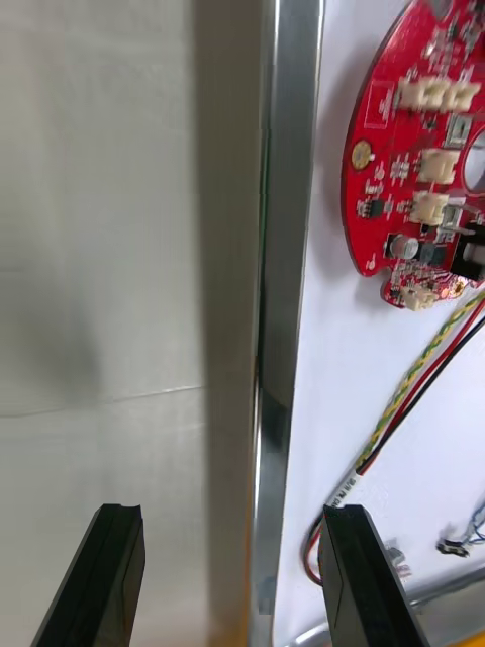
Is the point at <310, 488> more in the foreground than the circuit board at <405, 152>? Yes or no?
No.
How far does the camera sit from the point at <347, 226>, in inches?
4.5
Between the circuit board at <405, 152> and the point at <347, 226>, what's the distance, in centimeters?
2.5
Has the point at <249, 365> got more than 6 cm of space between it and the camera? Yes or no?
Yes.
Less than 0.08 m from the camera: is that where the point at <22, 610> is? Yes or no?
No.
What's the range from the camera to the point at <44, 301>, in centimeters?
10.5
